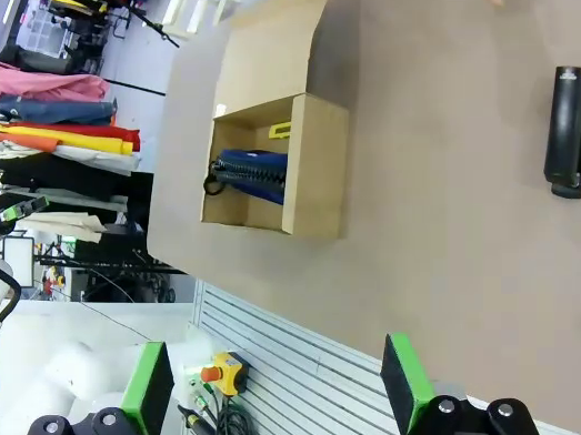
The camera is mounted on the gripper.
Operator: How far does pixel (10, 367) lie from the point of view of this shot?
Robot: 141.7 centimeters
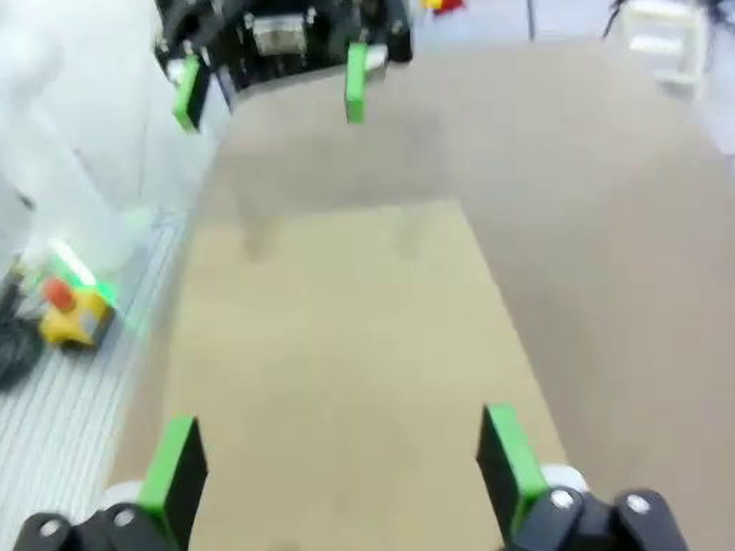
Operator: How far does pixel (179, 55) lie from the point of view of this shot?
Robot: 27.1 centimeters
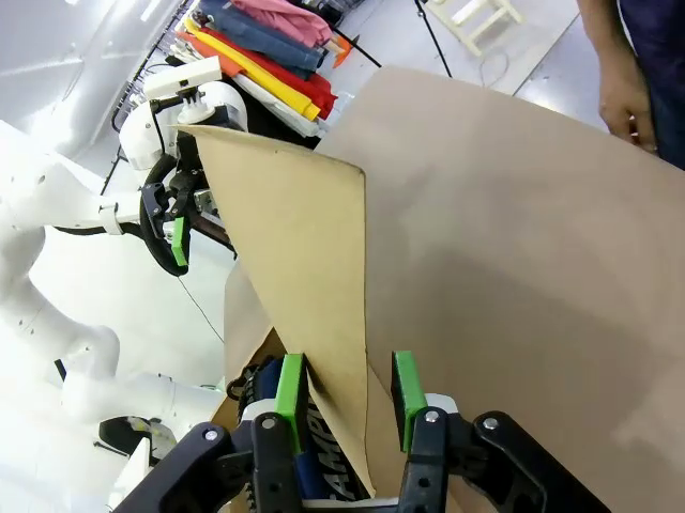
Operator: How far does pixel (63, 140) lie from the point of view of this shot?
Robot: 365.8 centimeters
